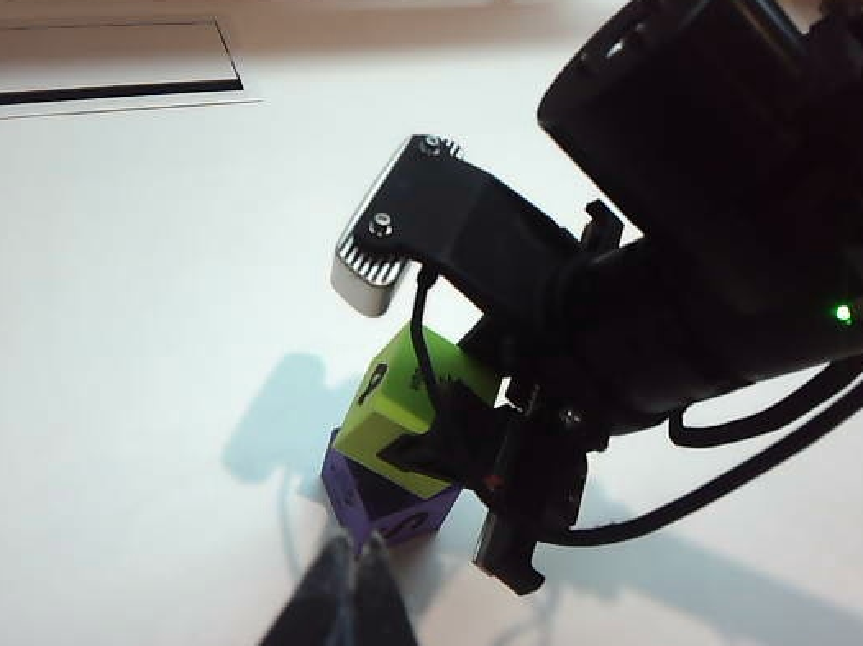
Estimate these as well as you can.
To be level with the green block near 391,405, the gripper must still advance 17.9 centimeters.
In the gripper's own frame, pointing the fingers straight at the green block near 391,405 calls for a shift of 0.8 centimeters left and 12.2 centimeters down.
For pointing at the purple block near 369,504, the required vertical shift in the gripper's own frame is down.
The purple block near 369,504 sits 26.8 centimeters from the gripper's fingertips.
